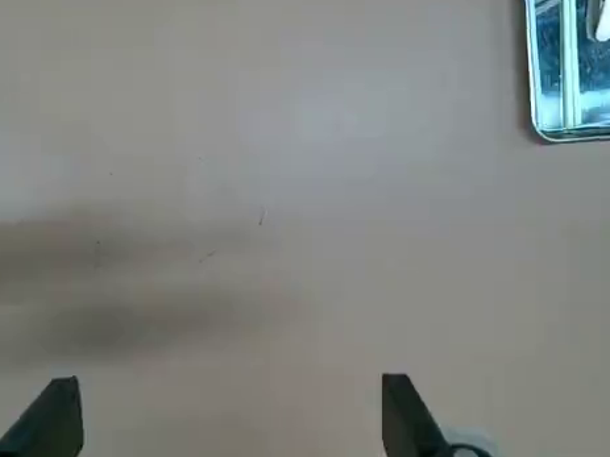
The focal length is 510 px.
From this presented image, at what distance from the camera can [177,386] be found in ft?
1.976

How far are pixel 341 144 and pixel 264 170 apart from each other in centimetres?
9.3

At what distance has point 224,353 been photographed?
1.971 feet

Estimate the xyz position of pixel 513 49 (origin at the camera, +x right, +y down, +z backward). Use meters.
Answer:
(0.233, -0.202, -0.579)

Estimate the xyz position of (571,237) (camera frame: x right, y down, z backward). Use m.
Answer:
(0.301, 0.010, -0.604)

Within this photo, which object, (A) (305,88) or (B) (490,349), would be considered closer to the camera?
(A) (305,88)

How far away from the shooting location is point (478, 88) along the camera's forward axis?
1.910 feet

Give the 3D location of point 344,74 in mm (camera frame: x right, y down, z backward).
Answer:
(44, -175, -574)

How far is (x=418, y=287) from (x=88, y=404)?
41.3 centimetres

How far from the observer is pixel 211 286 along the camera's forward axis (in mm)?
592

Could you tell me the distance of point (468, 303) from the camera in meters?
0.606

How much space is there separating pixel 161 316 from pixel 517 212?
0.426 meters

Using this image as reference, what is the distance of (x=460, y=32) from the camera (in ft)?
1.886

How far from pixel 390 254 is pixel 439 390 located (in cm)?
16.9

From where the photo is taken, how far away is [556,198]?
1.964 feet

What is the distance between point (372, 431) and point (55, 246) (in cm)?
43.0

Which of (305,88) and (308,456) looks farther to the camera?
(308,456)

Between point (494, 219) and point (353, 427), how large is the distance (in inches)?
11.47

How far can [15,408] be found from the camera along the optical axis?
0.597m

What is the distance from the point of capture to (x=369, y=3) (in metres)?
0.567
